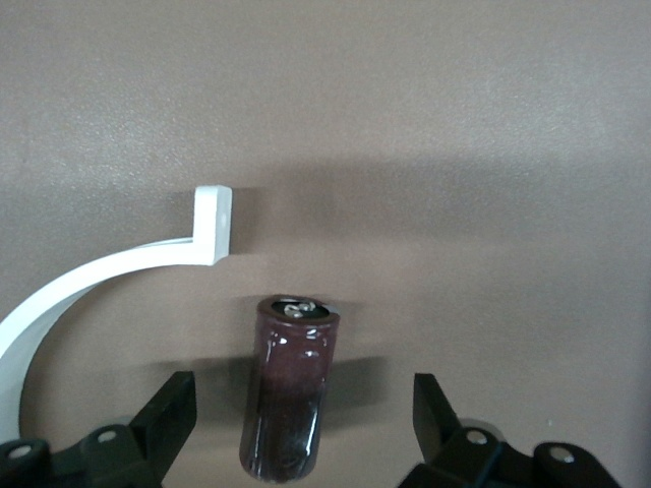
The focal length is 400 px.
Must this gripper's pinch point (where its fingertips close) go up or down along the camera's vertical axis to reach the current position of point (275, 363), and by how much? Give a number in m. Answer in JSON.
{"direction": "up", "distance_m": 0.023}

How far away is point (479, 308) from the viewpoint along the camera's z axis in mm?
164

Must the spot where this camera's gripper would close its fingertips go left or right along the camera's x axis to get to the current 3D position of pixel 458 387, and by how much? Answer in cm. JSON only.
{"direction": "right", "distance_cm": 6.6}

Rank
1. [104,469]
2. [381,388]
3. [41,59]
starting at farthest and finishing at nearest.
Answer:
[381,388] → [41,59] → [104,469]

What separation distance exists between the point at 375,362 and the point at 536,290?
0.074 m

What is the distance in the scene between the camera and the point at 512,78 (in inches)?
5.86

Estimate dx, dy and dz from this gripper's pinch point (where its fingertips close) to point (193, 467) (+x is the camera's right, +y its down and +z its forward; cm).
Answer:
(-4.7, 3.0, 0.0)

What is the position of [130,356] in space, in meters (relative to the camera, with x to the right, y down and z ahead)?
(-0.078, 0.042, 0.153)

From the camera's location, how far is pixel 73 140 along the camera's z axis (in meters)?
0.138

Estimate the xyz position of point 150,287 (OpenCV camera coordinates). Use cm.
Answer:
(-6.8, 1.5, 14.9)

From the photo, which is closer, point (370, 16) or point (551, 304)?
point (370, 16)

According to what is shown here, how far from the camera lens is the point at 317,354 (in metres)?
0.134

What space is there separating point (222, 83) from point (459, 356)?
0.469 feet

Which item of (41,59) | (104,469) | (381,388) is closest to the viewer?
(104,469)

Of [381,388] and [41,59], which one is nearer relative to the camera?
[41,59]

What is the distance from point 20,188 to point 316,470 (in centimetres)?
16.1

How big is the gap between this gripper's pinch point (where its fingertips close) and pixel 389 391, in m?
0.036

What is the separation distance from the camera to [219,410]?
0.529ft

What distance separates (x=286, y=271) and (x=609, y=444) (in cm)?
17.2

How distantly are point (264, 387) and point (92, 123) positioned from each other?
0.111 meters

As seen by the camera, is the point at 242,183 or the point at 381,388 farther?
the point at 381,388

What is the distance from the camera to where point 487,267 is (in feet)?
0.530

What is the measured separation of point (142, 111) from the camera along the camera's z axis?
0.139 metres

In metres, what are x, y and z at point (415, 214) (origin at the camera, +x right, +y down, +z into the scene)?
(0.034, -0.013, 0.155)

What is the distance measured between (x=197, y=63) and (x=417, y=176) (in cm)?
9.0

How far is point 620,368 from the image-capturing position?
0.579 ft

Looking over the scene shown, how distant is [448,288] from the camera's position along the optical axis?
0.161m
